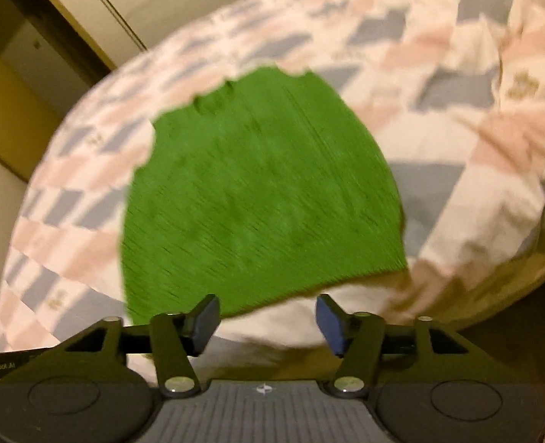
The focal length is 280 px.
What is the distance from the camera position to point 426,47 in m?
0.408

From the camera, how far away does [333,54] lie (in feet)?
1.622

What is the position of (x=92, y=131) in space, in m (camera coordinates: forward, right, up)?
(0.788, -0.602, 0.313)

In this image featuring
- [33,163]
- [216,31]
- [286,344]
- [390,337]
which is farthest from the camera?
[33,163]

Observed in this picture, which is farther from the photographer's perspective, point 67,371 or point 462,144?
point 462,144

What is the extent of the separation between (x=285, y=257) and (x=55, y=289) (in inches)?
20.11

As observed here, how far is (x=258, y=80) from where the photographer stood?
1.737ft

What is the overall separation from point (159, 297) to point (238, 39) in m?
0.771

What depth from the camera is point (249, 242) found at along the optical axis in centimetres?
33.8

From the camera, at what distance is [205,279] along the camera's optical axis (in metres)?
0.335

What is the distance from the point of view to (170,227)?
1.315ft

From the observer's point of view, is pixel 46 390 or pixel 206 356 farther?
pixel 206 356

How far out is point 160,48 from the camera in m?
1.068

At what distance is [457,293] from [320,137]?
263mm

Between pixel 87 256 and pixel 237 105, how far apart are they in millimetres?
415

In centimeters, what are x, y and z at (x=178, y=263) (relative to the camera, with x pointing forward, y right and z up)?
(36.4, -12.6, -5.6)

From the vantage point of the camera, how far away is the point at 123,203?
0.522 m

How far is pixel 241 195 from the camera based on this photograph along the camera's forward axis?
374 millimetres

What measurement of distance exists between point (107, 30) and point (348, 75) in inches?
87.11

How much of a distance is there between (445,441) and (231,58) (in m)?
0.822

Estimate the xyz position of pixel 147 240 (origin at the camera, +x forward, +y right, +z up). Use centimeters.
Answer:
(40.6, -18.9, -2.7)

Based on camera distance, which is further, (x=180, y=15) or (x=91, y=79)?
(x=91, y=79)

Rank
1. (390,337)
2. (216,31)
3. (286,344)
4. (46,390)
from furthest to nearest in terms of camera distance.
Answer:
(216,31) > (286,344) > (390,337) > (46,390)
